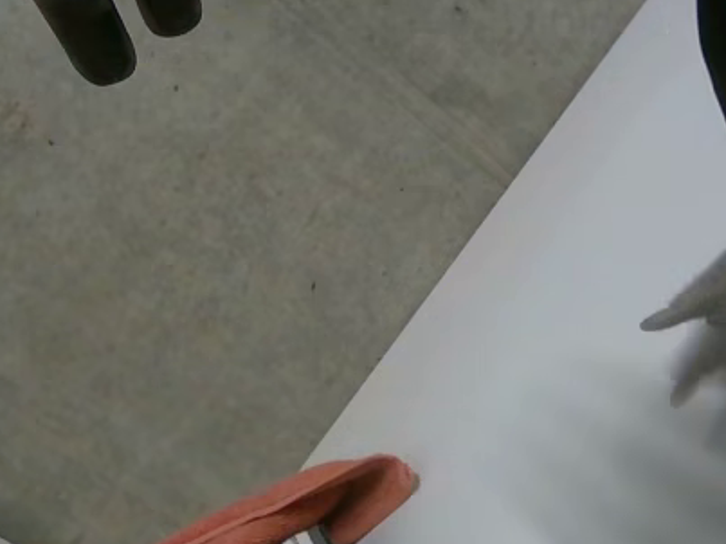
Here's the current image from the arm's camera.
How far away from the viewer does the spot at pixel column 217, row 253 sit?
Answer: 68.4 cm.
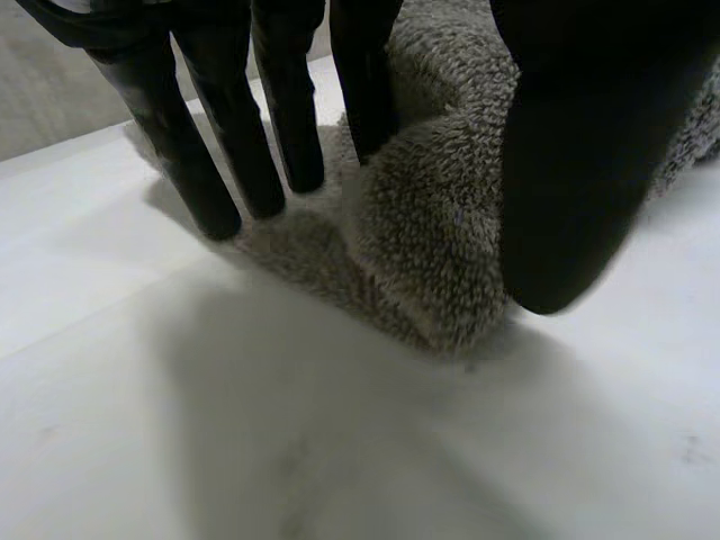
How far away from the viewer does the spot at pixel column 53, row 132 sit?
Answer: 58.6 cm.
